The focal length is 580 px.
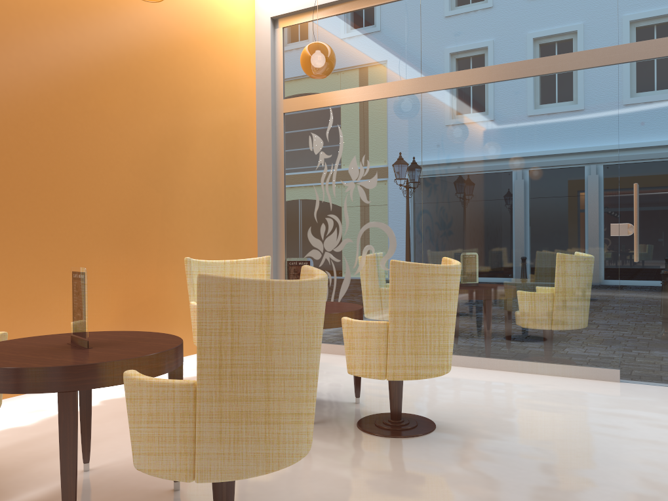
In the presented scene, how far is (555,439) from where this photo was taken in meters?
3.25

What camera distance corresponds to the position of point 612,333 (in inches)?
181

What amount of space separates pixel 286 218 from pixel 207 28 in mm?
2006

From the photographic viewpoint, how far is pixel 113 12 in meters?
4.62

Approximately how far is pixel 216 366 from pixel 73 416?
0.68 meters

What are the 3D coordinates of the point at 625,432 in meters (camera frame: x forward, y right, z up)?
(3.36, 1.69, -1.05)

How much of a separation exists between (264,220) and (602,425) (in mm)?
3819

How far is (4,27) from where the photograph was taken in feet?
12.7

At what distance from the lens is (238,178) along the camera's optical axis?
5.96 metres

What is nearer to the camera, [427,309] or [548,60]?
[427,309]

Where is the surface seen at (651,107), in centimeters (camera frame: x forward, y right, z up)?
(444, 242, 109)

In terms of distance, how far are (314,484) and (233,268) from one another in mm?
2493

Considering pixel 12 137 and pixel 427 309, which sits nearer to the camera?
pixel 427 309

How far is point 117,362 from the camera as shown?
216 centimetres

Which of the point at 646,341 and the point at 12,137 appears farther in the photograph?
the point at 646,341

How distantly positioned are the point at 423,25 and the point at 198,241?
9.46ft

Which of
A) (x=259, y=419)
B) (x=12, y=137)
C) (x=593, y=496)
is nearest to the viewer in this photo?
(x=259, y=419)

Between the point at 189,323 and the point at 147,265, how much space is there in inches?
28.6

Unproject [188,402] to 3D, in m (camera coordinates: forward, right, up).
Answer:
(1.81, -0.45, -0.47)

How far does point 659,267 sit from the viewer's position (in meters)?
4.42

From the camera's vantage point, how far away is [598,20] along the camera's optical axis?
4620mm

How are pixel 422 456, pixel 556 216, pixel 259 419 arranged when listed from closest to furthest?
1. pixel 259 419
2. pixel 422 456
3. pixel 556 216

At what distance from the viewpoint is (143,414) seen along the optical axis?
1.88m
